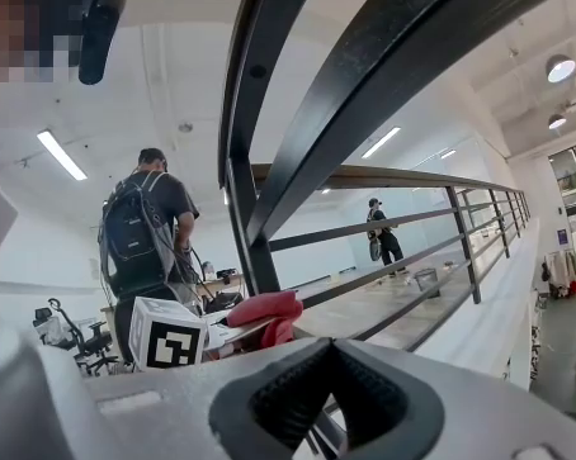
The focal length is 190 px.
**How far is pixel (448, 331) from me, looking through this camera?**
approximately 70.9cm

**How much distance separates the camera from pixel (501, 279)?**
approximately 89.5cm

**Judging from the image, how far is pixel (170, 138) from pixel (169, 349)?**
approximately 330.1cm

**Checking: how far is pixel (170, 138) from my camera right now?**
approximately 263.4cm

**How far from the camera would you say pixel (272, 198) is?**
approximately 17.9cm

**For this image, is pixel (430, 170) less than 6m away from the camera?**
yes

